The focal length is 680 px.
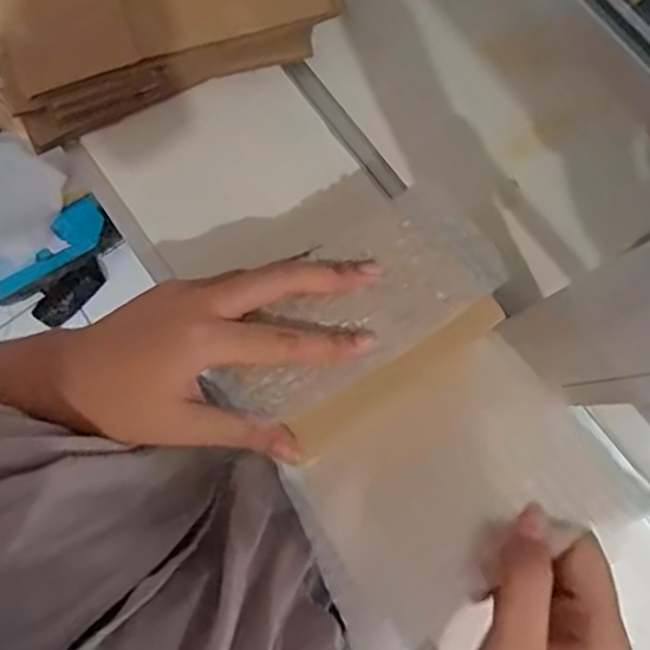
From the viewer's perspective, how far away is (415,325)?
34.8 centimetres

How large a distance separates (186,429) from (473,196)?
0.25 meters

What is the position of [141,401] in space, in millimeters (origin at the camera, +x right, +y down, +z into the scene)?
(-86, 33, 327)

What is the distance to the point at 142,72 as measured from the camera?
415 mm

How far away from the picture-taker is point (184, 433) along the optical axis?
331 mm

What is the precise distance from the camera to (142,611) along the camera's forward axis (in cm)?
29.1

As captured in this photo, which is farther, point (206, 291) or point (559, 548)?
point (206, 291)

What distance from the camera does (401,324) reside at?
349mm

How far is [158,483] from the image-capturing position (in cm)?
38.1

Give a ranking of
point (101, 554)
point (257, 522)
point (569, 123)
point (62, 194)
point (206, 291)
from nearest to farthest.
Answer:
point (101, 554)
point (206, 291)
point (257, 522)
point (569, 123)
point (62, 194)

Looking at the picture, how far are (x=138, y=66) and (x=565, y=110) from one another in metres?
0.29

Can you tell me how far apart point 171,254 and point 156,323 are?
0.11m

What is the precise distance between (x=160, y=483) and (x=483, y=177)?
0.28 metres

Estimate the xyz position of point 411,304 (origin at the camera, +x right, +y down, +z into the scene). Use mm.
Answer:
(45, -12, 349)

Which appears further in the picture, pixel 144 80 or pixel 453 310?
pixel 144 80

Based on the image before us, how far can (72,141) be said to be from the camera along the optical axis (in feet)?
1.48

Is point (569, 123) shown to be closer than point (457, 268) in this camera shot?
No

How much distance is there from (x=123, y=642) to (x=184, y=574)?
4.9cm

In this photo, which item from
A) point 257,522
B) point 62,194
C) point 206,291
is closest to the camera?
point 206,291

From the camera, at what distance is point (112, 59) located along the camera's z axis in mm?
405

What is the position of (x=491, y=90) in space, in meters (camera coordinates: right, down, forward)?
(0.121, -0.172, 0.472)

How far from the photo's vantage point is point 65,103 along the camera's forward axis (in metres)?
0.42

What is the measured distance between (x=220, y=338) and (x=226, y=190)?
26.5cm
